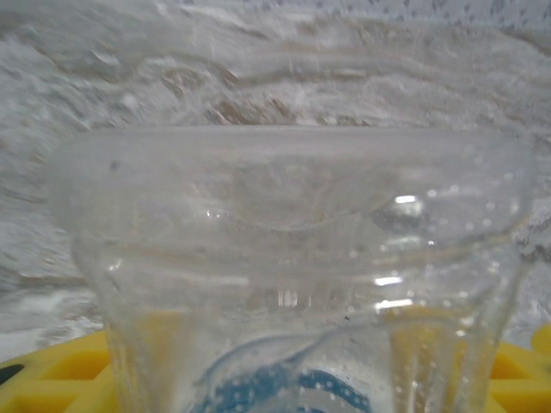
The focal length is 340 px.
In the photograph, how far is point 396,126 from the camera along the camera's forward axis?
46.0cm

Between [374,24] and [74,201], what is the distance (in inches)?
19.40

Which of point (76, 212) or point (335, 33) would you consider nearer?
point (76, 212)

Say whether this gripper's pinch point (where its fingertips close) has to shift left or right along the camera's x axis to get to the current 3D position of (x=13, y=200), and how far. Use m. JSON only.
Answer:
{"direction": "left", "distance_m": 0.265}

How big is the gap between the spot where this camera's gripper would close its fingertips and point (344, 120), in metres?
0.39

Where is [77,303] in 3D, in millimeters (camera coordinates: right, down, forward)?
(-187, 89, 308)

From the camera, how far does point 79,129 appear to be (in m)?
0.37

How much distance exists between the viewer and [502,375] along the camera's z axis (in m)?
0.07

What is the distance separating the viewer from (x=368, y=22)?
20.71 inches

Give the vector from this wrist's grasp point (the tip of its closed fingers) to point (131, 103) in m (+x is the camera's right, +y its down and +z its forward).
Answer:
(-0.176, -0.157, 0.302)

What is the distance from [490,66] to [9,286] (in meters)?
0.70

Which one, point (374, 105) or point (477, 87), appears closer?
point (374, 105)

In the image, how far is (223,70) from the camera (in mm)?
438

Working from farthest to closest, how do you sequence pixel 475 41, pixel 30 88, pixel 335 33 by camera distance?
pixel 475 41 > pixel 335 33 > pixel 30 88

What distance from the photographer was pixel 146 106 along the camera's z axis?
0.40 m

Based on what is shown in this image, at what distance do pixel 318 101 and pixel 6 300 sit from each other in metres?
0.40

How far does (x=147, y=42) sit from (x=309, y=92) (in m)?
0.22

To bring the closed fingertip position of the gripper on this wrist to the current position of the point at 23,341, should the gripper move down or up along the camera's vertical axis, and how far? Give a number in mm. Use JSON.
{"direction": "down", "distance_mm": 82}

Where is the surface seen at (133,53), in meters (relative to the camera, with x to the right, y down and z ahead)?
(-0.184, -0.193, 0.421)

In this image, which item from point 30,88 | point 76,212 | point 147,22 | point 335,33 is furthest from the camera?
point 335,33

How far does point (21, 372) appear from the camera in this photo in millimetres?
62

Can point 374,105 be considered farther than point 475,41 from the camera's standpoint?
No

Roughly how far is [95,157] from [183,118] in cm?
10.7

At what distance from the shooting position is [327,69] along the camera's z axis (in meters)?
0.47

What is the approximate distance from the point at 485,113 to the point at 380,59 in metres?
0.18

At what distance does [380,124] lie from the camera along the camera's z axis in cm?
45.4

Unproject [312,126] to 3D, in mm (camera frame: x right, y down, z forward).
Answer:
(42, -103, 432)
